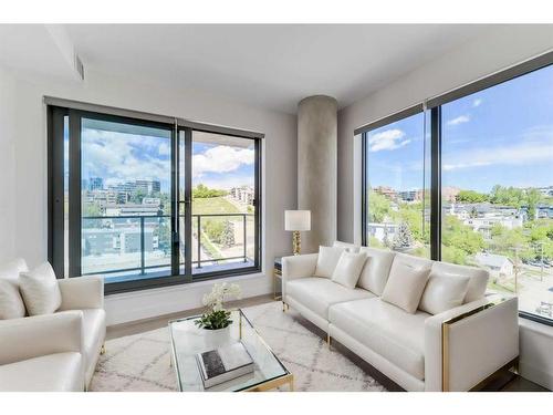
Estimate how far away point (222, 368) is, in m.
1.491
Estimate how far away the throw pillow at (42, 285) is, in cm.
176.5
